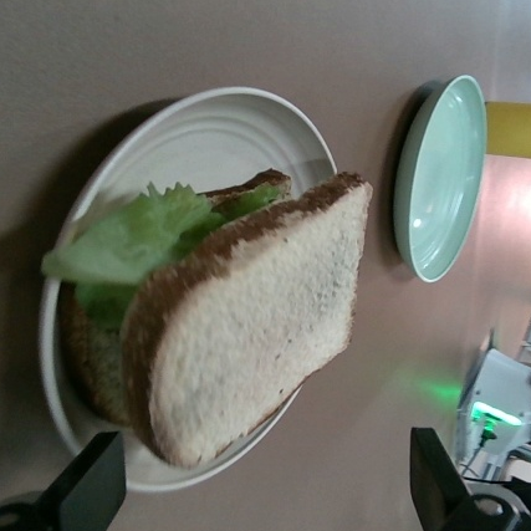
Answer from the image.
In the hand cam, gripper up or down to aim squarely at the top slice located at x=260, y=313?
Up, in the image.
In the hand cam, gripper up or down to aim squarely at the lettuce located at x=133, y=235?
Up, in the image.
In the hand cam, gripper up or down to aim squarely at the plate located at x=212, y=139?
Up, in the image.
